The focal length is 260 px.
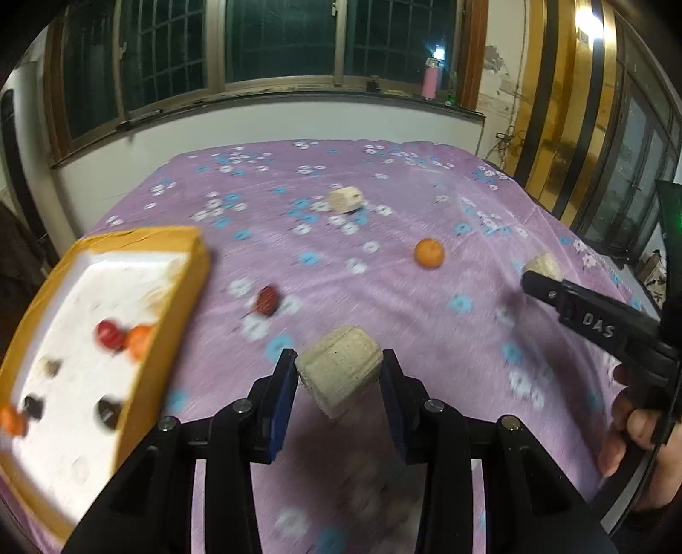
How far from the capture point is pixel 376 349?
10.5 cm

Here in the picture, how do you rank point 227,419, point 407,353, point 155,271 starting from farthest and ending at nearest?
point 155,271 > point 407,353 > point 227,419

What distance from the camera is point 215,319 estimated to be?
7.98 inches

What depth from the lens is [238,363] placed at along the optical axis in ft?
0.580

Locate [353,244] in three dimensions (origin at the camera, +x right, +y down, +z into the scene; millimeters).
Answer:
(16, -47, 279)

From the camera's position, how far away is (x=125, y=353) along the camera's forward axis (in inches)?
6.51

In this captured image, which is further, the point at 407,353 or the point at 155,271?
the point at 155,271

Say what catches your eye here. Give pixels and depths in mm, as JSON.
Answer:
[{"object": "yellow box", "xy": [194, 272], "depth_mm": 204}, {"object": "bench", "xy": [426, 179], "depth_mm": 410}, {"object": "orange", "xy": [429, 253], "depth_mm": 243}, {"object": "red date", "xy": [267, 299], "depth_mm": 204}, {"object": "similar pale cube", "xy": [343, 199], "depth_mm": 303}]

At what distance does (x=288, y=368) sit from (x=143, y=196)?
0.487 meters

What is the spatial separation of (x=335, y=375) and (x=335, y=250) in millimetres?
188

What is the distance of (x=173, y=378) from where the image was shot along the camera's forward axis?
0.161 m

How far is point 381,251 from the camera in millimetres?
270

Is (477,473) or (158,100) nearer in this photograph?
(477,473)

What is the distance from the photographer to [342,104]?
3.229 ft

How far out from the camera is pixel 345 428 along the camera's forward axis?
0.149m

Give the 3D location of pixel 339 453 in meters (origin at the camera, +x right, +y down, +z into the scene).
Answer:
(0.001, 0.100, 0.136)

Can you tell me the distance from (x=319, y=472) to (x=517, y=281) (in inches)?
10.60

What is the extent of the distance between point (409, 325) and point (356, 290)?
0.182 feet
